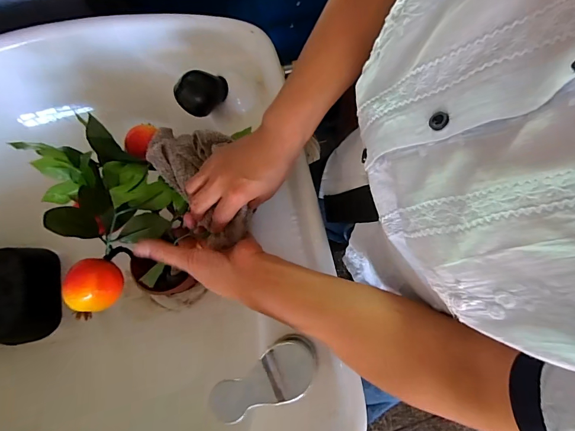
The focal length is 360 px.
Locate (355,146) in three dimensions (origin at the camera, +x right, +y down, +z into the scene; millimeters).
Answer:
(69, -69, 358)

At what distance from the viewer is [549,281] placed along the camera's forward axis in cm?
14.9

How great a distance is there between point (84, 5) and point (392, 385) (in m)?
0.627

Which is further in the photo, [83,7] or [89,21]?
[83,7]

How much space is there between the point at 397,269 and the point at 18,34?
21.48 inches

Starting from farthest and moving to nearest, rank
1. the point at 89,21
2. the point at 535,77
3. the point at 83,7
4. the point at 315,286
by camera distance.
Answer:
the point at 83,7
the point at 89,21
the point at 315,286
the point at 535,77

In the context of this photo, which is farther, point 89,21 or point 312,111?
point 89,21

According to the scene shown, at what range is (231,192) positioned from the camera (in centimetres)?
35.8

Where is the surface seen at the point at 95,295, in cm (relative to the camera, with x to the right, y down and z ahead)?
(-22.2, 9.2, 43.7)

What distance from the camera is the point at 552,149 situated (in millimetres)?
152

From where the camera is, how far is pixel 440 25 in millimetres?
196

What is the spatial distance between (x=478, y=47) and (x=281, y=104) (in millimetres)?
200

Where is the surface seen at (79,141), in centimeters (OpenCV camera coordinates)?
(-31.8, -11.5, 58.1)

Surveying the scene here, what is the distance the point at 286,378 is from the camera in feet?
1.030

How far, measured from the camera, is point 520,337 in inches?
6.36

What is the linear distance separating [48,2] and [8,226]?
1.072ft

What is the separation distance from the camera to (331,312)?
30.4 cm

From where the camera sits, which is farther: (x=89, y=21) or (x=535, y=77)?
(x=89, y=21)

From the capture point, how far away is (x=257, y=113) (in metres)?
0.474

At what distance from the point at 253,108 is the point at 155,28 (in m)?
0.170

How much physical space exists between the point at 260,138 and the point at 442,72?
198 millimetres

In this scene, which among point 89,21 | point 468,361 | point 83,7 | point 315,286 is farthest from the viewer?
point 83,7

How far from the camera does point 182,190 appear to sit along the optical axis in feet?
1.420
